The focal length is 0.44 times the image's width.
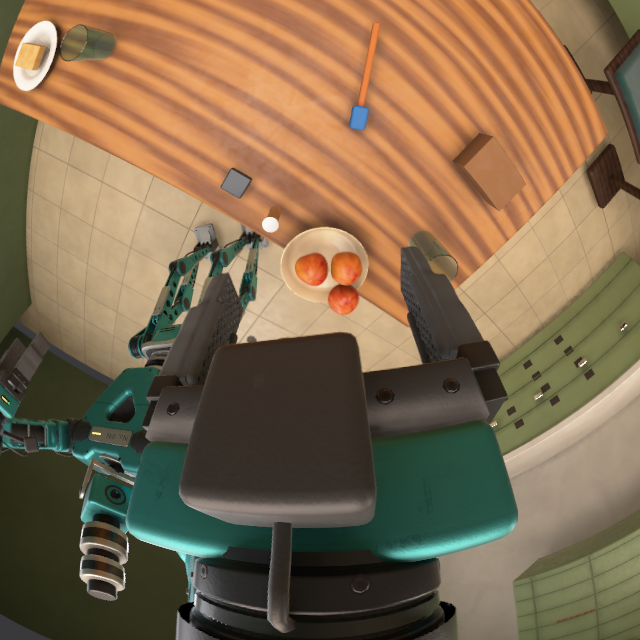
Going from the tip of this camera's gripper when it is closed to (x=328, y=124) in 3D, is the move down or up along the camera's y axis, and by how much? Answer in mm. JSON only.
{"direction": "up", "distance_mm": 325}

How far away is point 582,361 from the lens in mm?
1449

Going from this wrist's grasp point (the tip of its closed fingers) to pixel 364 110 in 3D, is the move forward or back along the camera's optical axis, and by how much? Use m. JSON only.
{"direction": "forward", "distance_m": 0.224}

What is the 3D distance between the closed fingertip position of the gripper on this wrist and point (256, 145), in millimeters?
427

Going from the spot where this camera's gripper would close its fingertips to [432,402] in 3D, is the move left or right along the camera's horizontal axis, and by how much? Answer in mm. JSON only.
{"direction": "right", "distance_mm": 30}

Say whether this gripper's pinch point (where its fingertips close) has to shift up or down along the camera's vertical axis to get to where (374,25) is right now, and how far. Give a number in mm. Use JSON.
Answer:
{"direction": "up", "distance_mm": 468}

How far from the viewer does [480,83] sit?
33.7 centimetres

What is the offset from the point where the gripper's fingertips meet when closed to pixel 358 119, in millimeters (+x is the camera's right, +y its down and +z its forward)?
(67, -317, 235)

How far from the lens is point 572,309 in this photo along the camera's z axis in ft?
5.602

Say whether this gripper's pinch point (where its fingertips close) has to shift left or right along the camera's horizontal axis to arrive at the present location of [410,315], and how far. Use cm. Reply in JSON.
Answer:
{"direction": "right", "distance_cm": 4.7}

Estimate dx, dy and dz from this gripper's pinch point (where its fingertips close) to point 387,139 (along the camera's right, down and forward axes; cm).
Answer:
(12.6, -30.9, 27.9)

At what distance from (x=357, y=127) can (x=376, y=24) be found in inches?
8.19

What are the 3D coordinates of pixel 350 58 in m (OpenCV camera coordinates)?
(0.052, -0.446, 0.333)

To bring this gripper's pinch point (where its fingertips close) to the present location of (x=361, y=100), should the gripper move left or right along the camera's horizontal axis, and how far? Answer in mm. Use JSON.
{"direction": "right", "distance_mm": 73}

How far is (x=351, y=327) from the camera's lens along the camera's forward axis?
1947 millimetres

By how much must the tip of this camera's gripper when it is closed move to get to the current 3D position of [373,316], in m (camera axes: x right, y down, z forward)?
(0.363, -0.001, 1.726)

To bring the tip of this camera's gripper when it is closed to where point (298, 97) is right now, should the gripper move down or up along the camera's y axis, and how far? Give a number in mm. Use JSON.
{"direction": "up", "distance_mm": 364}

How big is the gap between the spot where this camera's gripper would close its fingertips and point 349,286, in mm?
409
